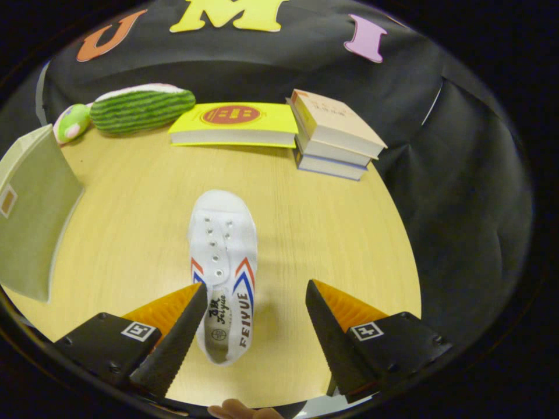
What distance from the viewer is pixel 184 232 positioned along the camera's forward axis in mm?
237

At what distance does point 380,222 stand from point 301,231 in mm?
207

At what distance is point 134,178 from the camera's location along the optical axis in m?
0.263

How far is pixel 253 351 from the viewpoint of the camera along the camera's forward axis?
0.161 metres

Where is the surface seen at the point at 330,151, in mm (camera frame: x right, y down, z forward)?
(107, -136, 358)

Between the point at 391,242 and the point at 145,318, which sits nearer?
the point at 145,318

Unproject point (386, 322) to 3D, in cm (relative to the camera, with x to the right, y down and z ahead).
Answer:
(6.2, 6.9, 7.0)

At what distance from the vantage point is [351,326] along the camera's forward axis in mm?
80

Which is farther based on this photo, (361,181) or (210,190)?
(361,181)

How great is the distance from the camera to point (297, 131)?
0.348m

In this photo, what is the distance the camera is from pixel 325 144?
0.343 meters

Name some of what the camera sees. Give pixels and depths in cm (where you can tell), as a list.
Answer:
- storage box (27, 215)
- table (321, 233): 31.0 cm
- white shoe (224, 267)

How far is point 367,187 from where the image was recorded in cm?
44.0

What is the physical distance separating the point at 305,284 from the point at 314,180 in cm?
24.4

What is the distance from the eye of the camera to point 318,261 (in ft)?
0.902

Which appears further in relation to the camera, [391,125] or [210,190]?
[391,125]

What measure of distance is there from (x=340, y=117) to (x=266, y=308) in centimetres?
43.7

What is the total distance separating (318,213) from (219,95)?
22.58 inches
